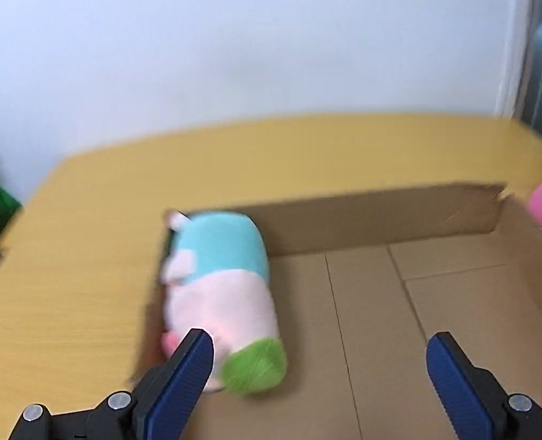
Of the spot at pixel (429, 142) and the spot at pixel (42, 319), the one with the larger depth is the spot at pixel (429, 142).
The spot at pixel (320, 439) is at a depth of 23.4 centimeters.
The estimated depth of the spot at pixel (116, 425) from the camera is 6.5 centimeters.
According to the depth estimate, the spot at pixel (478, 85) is 78.1 centimeters from the camera.
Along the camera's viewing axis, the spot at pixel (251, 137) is 72.6 centimeters out.
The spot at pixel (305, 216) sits 40.3 centimeters from the camera.
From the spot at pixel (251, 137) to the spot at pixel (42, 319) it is 55.1 centimeters.
